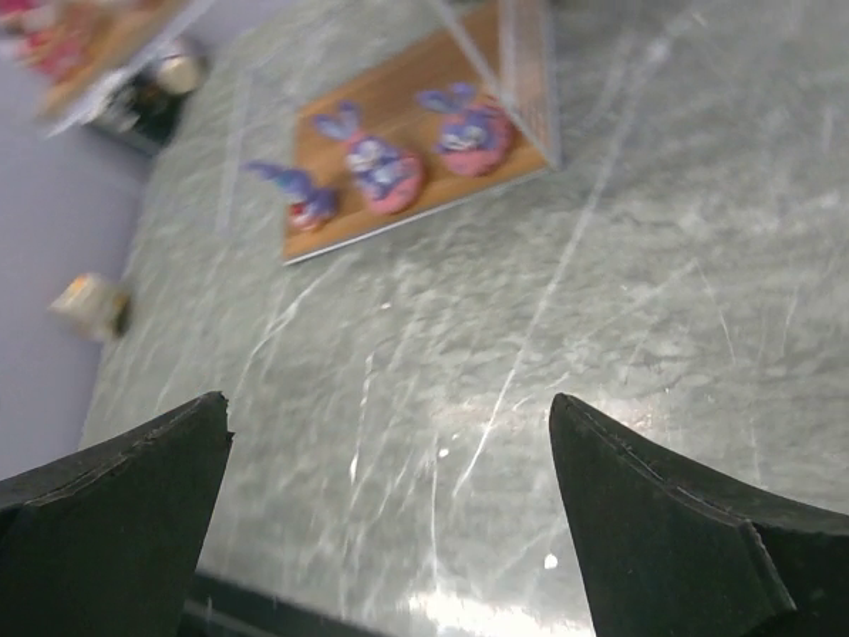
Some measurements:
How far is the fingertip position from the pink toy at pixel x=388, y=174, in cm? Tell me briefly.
Close to 35.9 cm.

